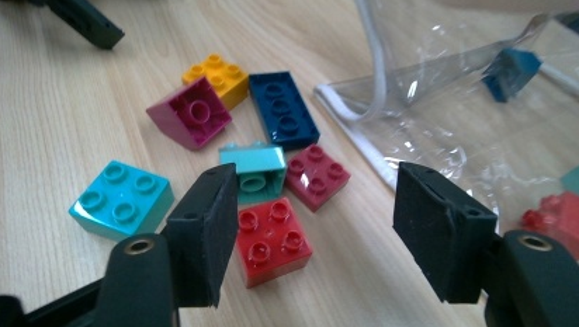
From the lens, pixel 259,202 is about 17.1 cm away.
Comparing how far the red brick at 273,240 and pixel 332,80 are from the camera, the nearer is the red brick at 273,240.
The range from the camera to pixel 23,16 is 23.9 cm.
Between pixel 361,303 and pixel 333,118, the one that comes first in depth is pixel 361,303.
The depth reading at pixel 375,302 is 14.8 cm.
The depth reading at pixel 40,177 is 16.2 cm.
